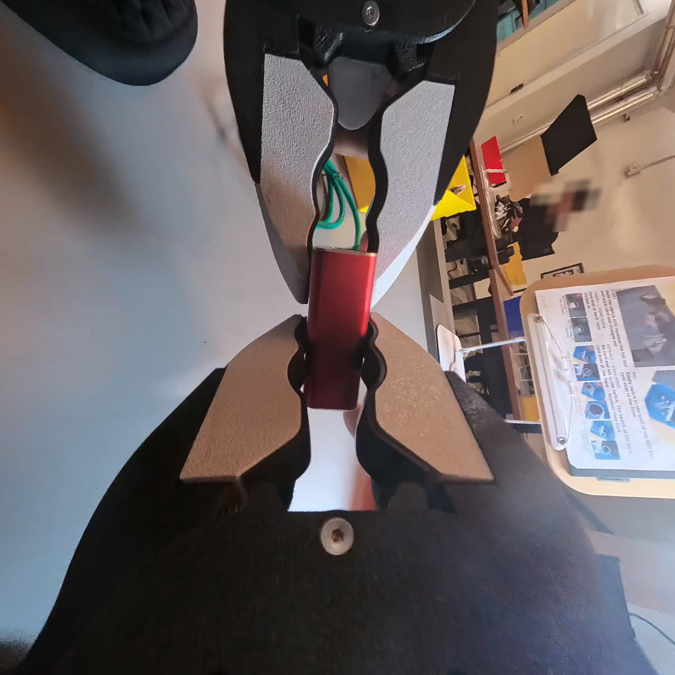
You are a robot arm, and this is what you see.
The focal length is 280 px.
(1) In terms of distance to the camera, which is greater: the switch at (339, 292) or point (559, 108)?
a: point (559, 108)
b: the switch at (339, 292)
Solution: a
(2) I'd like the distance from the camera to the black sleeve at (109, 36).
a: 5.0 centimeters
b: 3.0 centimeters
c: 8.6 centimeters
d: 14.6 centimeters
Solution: d
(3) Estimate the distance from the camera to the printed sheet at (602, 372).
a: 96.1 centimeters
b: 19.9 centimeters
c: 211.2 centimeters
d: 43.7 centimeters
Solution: d
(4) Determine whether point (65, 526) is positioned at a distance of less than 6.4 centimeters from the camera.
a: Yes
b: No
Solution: b
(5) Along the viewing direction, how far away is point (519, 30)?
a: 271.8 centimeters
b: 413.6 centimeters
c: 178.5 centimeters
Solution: b
